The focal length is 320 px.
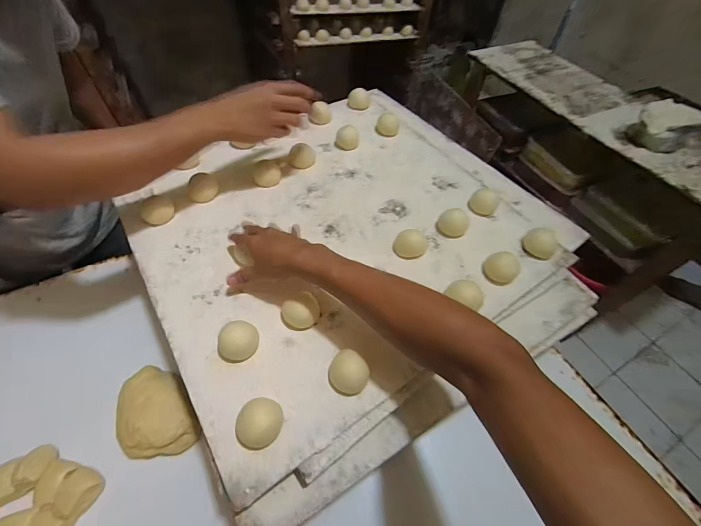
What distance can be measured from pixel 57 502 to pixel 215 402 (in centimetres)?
30.8

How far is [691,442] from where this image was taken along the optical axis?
124.3cm

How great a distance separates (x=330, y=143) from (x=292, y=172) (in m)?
0.118

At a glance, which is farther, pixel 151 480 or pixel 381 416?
pixel 151 480

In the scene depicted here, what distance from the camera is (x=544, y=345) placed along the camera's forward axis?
49.1 cm

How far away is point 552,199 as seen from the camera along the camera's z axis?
4.294ft

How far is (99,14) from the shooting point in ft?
4.202

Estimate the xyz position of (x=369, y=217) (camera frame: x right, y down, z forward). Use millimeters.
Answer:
(33, -78, 547)

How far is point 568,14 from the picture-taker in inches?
73.90

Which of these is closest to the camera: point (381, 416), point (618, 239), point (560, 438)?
point (560, 438)

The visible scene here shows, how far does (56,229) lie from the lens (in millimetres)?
655

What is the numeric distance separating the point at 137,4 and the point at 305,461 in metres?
1.673

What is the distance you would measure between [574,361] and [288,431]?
5.463 ft

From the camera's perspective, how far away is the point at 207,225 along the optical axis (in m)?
0.524

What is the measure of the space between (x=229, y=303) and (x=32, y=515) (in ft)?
1.287

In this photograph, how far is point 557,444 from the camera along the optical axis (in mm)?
205

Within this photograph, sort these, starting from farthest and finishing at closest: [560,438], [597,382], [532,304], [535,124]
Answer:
[597,382] → [535,124] → [532,304] → [560,438]

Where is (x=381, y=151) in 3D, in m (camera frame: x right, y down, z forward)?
(0.062, -0.223, 0.645)

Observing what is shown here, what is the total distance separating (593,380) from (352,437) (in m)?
1.646

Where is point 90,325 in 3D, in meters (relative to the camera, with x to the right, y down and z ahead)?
(-0.549, 0.133, 0.680)

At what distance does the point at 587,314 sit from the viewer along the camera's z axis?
1.670 ft

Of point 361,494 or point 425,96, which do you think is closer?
point 361,494

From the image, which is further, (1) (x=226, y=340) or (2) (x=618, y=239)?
(2) (x=618, y=239)
